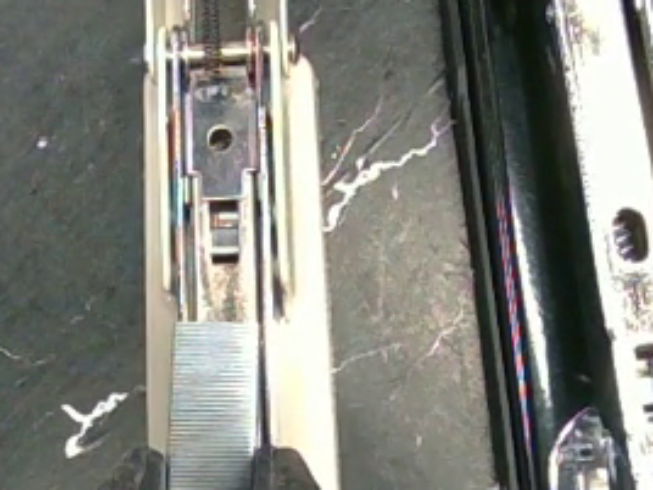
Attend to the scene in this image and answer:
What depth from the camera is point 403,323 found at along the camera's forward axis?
7.83 inches

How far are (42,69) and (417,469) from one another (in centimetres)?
10.6

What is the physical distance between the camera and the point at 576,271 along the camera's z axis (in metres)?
0.18

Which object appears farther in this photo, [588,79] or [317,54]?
[317,54]

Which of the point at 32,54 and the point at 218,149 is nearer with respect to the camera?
the point at 218,149

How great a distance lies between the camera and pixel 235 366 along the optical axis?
15.4 centimetres

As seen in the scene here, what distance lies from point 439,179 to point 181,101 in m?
0.06

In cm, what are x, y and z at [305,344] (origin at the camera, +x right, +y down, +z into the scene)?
(-0.3, 1.6, 16.3)

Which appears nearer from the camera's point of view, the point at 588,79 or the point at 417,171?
the point at 588,79

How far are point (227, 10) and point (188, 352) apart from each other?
0.06 m

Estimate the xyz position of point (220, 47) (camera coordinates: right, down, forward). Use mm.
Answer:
(-18, -32, 177)

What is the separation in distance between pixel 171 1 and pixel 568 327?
8.8 cm

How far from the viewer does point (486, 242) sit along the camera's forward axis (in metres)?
0.20

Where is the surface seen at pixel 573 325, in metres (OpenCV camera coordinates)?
(0.043, 0.014, 0.187)

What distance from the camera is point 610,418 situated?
169 millimetres

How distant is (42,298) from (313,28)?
73 mm

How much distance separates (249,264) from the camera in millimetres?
163

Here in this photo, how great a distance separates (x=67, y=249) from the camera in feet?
0.66

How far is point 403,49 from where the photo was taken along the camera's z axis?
20.7 cm

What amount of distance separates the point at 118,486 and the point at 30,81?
108 millimetres

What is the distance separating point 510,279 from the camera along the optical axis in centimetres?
19.1
